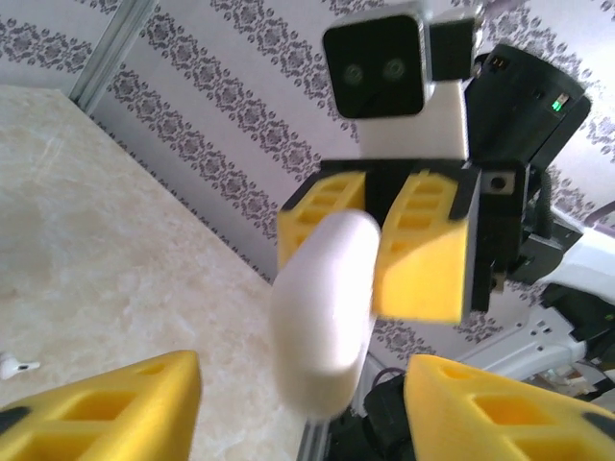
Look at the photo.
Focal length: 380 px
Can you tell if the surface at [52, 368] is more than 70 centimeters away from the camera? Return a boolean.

false

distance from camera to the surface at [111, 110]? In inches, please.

31.1 inches

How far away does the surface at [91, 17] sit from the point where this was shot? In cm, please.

66.9 centimeters

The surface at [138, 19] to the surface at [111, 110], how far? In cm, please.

18.9 centimeters

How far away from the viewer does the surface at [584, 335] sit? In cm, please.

41.5 centimeters

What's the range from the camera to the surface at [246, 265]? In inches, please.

28.6 inches

